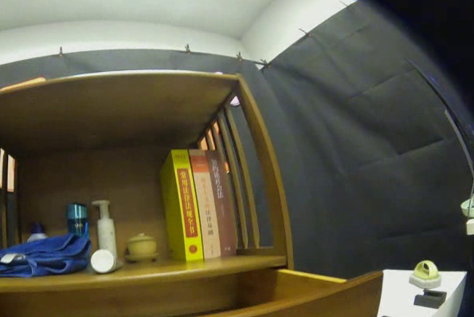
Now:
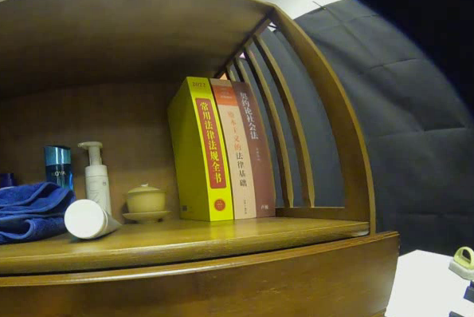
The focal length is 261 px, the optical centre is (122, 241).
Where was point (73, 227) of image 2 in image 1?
[95, 267]
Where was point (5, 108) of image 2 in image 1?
[32, 166]
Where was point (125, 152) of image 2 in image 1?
[127, 206]
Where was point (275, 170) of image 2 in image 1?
[236, 220]
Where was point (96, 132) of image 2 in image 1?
[105, 190]
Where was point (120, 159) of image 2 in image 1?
[123, 211]
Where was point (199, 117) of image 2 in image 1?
[179, 184]
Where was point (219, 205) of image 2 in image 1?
[192, 249]
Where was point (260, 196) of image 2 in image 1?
[223, 241]
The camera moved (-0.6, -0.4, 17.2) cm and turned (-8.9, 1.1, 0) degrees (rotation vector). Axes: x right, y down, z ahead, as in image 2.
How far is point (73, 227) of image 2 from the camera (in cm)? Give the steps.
In image 1: (95, 267)
Lens distortion: small
With the camera's turn undone = (95, 267) rotated by (8.9, -1.1, 0) degrees = (90, 226)
Disparity in x = 90 − 73 = 17 px
Pixels from centre = 90 − 122 = -32 px
Depth = (focal length × move right − pixels from centre × move ahead) ÷ disparity = (261 × (-0.6) − (-32) × 17.2) ÷ 17 = (-156.6 − (-550.4)) ÷ 17 = 393.8 ÷ 17 = 23.2 cm
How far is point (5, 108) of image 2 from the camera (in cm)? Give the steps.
In image 1: (32, 166)
Lens distortion: too large to triangulate
Estimated depth ≈ 51.0 cm
